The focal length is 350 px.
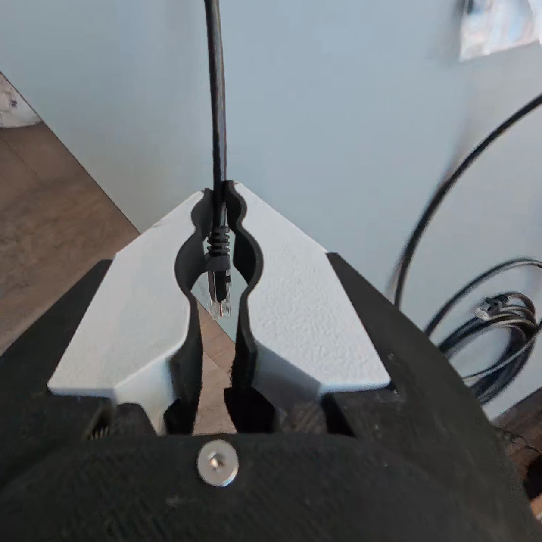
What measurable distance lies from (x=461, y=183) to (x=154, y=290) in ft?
0.94

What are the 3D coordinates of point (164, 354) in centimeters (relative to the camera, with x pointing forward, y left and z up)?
(7.0, 2.2, -1.6)

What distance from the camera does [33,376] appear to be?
0.209 ft

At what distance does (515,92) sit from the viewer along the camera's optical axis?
26.1 centimetres

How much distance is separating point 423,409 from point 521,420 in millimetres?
4559

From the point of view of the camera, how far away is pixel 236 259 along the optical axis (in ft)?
0.35

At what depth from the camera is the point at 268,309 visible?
0.271 ft

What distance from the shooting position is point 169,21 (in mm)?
138

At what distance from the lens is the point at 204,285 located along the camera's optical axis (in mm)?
235

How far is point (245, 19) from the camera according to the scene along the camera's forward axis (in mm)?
153

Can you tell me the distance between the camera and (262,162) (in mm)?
203

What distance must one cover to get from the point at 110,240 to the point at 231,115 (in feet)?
2.95

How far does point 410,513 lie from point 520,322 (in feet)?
1.57

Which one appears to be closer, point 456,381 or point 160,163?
point 456,381

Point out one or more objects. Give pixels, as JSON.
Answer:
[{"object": "clear plug", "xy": [219, 293]}, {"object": "coiled black cable", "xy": [499, 322]}]

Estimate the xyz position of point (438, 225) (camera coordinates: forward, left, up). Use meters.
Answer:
(0.312, -0.135, 0.043)
